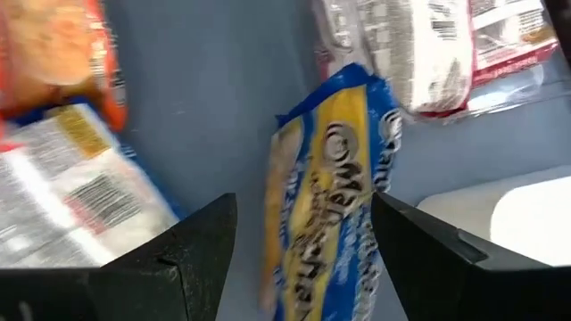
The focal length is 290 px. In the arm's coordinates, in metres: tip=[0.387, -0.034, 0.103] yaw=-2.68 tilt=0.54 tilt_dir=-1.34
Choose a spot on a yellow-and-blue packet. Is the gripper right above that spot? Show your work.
Yellow-and-blue packet: at (330, 214)
Spot straight below the gripper: (291, 209)
Gap right in the picture ~ 0.013 m
Gap up in the picture ~ -0.002 m
Picture right, in the arm's axes = (cos(yaw), sin(yaw)) = (cos(-2.68), sin(-2.68)) = (-0.895, -0.445)
Picture up, in the arm's axes = (-sin(yaw), cos(yaw)) = (0.445, -0.895)
Move = gap right * picture right + gap up * picture up = 0.013 * (-0.895, -0.445) + (-0.002) * (0.445, -0.895) = (-0.013, -0.004) m
Target = tip + move = (0.387, -0.034) + (-0.013, -0.004) = (0.374, -0.038) m
Length of the move = sqrt((-0.013)**2 + (-0.004)**2) = 0.014 m
Lined up (within 0.02 m)? 0.014 < 0.02, so yes
